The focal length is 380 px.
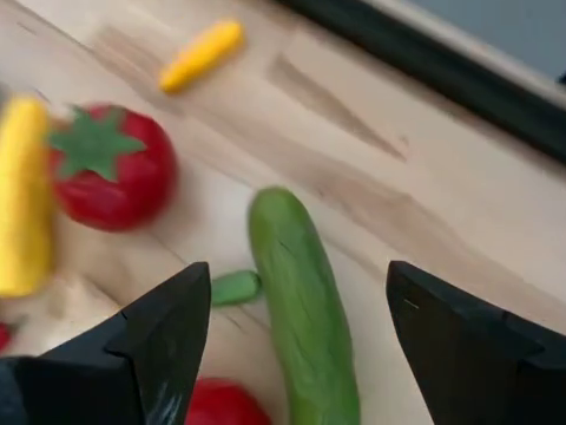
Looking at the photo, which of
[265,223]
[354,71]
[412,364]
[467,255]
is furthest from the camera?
[354,71]

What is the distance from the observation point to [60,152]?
0.574 feet

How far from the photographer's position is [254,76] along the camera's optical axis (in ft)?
0.81

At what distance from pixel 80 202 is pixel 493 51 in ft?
0.81

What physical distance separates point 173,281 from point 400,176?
6.90 inches

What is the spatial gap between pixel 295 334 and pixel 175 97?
16.7 centimetres

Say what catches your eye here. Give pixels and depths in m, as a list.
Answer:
- red tomato (112, 177): 0.176 m
- green cucumber (302, 294): 0.187 m

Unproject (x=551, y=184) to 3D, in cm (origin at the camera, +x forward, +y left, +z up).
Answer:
(22.8, -15.5, 1.6)

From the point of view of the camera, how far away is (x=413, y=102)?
24.1cm

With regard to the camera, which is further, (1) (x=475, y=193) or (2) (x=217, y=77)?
(2) (x=217, y=77)

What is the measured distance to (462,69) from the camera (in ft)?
0.75

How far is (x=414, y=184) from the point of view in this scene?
0.23 m

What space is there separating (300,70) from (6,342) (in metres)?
0.24

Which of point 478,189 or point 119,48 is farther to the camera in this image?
point 119,48

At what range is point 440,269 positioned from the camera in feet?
0.72

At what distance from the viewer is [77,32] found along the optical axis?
0.856 feet

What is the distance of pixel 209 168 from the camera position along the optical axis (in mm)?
238

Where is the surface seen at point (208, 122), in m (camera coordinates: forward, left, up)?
(0.243, 0.048, 0.057)
